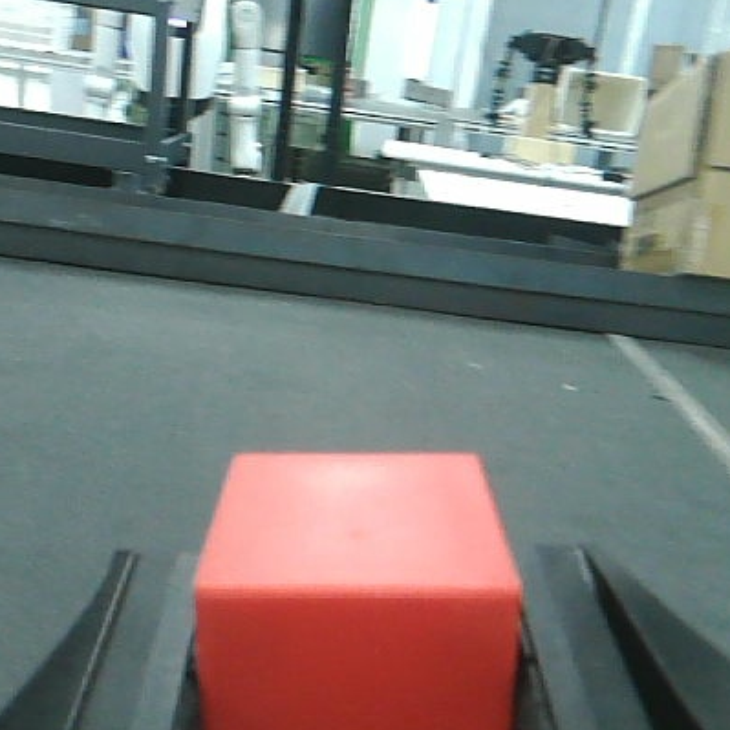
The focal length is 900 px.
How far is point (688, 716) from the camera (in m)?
0.079
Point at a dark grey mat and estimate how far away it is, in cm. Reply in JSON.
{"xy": [37, 396], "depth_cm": 71.4}
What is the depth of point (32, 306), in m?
0.909
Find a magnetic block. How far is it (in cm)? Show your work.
Position in the image: (359, 633)
Edge pixels: (194, 642), (520, 642)
Apparent size = 520 - 194 = 326 px
True size ≈ 3.4 cm
Distance from the camera = focal length * true size / apparent size = 900 * 3.4 / 326 = 9.4 cm
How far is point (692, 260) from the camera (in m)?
1.048
